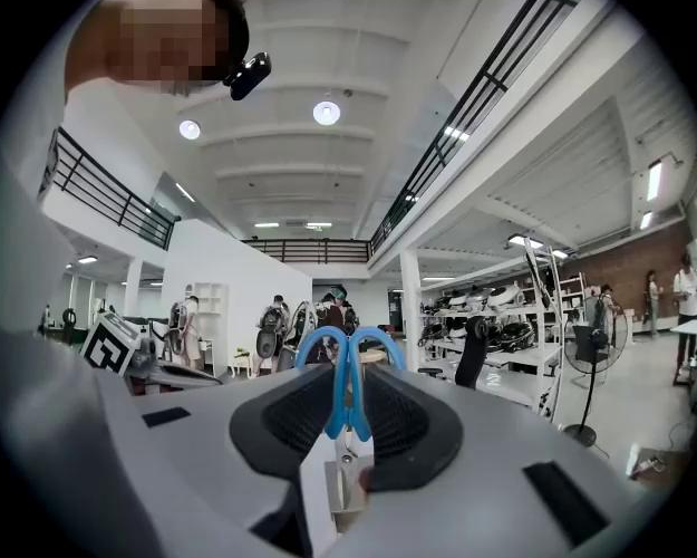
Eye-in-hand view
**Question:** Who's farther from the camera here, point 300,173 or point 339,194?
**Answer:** point 339,194

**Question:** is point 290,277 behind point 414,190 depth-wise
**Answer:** yep

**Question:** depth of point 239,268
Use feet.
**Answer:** 11.0 feet

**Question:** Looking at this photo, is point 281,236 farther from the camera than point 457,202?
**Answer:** yep

